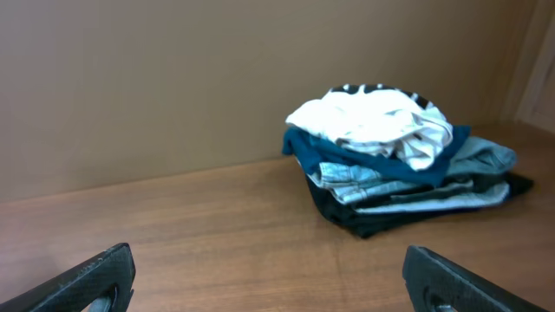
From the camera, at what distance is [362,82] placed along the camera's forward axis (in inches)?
22.46

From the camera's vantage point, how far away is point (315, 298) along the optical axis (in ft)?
1.02

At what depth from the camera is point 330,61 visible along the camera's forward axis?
54.9 cm

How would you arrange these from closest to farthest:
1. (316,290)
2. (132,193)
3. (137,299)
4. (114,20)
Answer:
(316,290), (137,299), (114,20), (132,193)

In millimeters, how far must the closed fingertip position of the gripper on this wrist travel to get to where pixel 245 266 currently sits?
299

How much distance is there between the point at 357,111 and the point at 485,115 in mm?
397

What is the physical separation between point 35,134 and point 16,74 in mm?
128

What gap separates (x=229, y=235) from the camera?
0.43m

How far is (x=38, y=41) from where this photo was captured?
1.663ft

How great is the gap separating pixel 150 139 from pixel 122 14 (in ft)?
0.81

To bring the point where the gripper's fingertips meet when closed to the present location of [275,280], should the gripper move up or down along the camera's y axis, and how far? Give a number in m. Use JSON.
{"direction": "down", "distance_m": 0.119}

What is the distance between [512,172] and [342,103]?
11.91 inches

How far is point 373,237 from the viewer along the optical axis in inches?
14.98

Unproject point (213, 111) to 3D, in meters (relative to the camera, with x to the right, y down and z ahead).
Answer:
(-0.127, -0.091, 0.586)

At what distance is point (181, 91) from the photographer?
56.3 cm

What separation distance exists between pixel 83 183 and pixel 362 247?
0.63 meters

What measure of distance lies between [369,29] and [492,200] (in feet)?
1.15

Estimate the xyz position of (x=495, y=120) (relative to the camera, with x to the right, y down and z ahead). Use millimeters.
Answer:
(492, -76, 621)

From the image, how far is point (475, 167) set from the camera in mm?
393

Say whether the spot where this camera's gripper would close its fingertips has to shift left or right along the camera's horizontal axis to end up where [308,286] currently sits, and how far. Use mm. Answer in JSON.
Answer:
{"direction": "right", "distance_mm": 39}

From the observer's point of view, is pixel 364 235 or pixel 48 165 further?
pixel 48 165

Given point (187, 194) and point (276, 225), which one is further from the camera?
point (187, 194)

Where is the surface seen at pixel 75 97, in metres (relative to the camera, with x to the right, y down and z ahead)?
(-0.399, -0.116, 0.559)

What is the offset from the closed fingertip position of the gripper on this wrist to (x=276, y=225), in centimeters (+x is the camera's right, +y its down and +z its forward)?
(0.2, 7.4, 34.0)

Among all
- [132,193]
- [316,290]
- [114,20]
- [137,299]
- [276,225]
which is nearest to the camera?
[316,290]

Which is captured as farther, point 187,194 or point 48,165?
point 48,165

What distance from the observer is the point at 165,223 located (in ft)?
1.61
